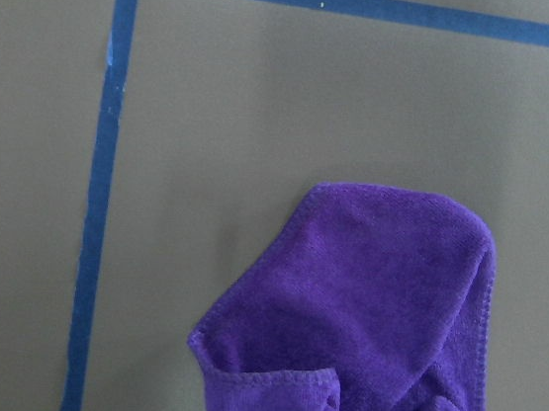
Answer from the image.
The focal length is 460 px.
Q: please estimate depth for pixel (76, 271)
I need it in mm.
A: Roughly 213 millimeters.
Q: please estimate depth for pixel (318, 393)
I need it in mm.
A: Roughly 184 millimeters.
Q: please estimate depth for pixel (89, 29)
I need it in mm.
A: Roughly 205 millimeters.
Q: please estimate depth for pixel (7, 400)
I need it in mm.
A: Roughly 216 millimeters.
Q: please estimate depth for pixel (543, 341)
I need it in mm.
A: Roughly 222 millimeters.
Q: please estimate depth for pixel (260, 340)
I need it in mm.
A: Roughly 213 millimeters.
